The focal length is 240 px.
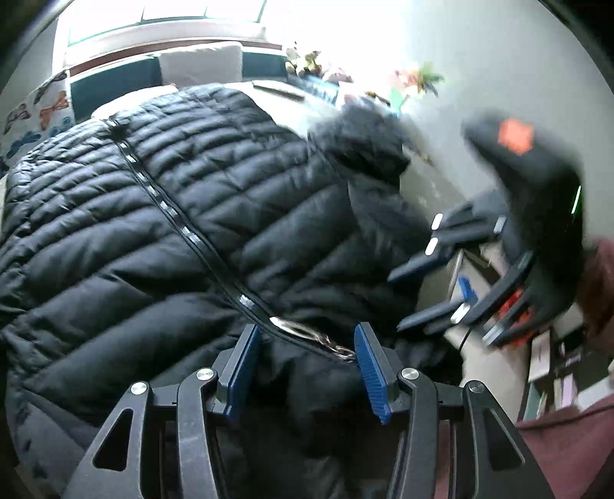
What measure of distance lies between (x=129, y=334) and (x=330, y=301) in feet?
0.466

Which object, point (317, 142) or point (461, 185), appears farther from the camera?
point (461, 185)

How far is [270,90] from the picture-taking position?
22.76 inches

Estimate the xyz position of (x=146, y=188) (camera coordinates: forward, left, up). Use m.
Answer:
(0.195, 0.166, 0.078)

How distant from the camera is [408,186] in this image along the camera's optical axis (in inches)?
16.58

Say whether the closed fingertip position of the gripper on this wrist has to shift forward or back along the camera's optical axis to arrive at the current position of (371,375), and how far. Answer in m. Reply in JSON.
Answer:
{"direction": "back", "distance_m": 0.047}

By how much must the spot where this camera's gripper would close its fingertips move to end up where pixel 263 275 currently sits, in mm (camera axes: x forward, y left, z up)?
(48, 33, 27)

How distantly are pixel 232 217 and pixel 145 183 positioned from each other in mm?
118

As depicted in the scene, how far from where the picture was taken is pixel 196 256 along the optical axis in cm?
16.1

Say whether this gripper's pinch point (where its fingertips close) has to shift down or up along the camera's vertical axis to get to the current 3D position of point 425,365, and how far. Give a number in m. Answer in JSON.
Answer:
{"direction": "down", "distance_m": 0.040}

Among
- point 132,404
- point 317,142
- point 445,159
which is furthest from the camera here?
point 445,159

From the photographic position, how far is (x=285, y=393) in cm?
12.3

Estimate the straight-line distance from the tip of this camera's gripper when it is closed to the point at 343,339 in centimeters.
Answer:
4.9

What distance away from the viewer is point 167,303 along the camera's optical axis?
0.134 m

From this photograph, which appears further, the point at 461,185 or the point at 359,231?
the point at 461,185

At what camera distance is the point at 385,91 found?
1454mm

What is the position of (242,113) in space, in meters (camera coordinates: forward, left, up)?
(0.329, 0.108, 0.252)

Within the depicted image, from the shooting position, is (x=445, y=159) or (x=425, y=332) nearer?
(x=425, y=332)

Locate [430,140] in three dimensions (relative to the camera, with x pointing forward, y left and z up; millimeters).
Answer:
(1434, -913, 923)

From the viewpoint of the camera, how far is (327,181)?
25.5 cm

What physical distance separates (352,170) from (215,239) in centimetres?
19.4

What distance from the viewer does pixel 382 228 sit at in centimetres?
22.9

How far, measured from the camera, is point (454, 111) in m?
1.173

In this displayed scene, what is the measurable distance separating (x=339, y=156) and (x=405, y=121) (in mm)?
1699

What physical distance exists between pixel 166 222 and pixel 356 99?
5.766 ft

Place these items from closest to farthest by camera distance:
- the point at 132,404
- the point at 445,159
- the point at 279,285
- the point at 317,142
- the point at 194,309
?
the point at 132,404 < the point at 194,309 < the point at 279,285 < the point at 317,142 < the point at 445,159

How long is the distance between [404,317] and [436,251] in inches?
2.58
